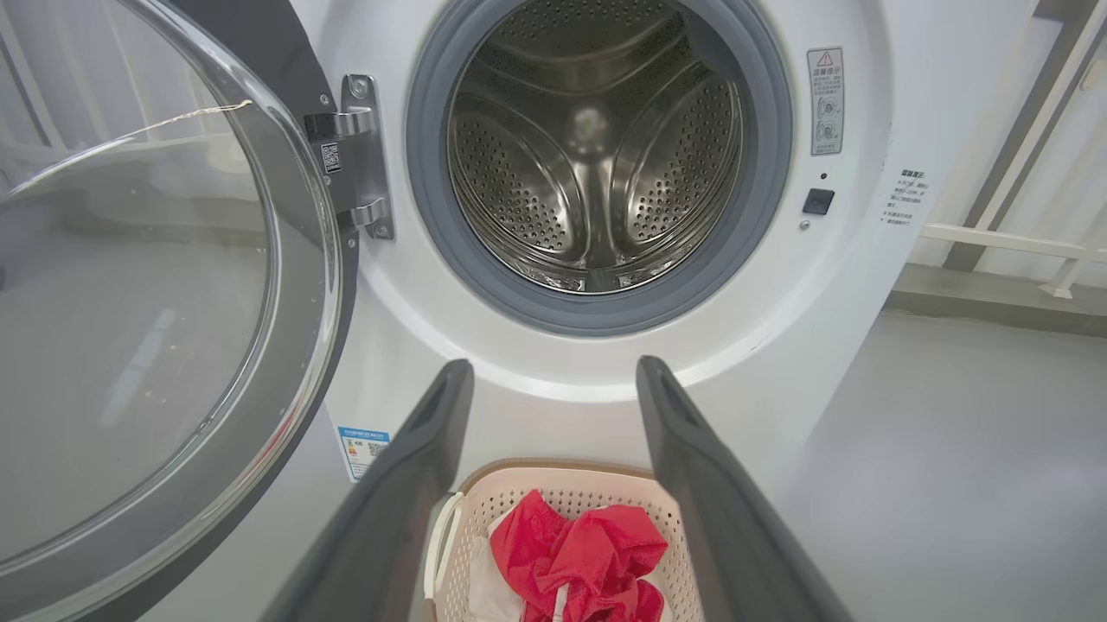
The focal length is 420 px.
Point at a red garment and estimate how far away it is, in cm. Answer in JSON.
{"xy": [593, 551], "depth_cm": 44.3}
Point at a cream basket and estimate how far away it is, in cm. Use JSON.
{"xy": [582, 486], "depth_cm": 56.3}
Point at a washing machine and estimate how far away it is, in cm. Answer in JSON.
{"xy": [351, 191], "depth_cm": 39.1}
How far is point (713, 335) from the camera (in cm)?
48.8
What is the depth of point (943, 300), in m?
1.304
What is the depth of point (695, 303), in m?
0.478
